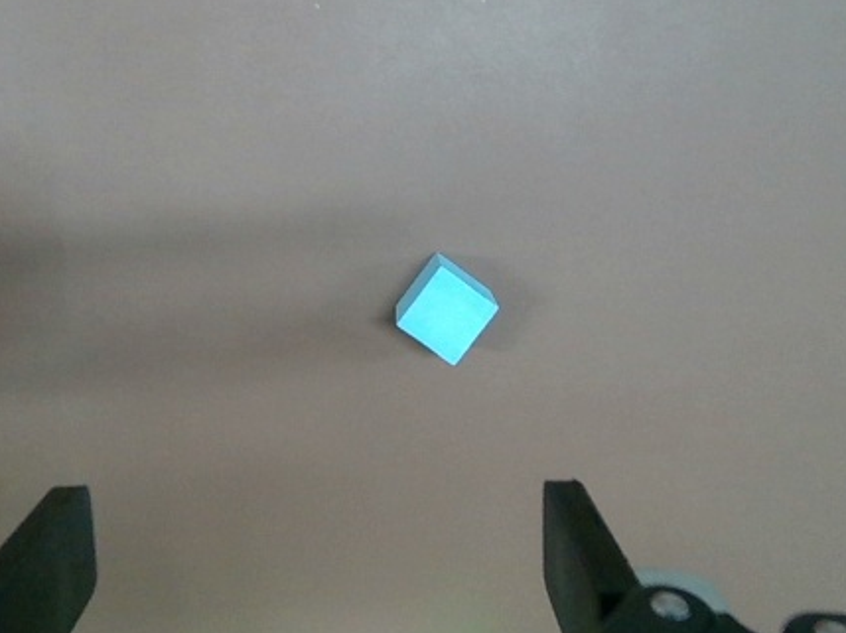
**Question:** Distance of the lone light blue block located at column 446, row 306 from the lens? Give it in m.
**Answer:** I'd say 0.608 m.

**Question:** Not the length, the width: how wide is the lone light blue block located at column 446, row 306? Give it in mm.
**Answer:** About 68 mm, judging by the image.

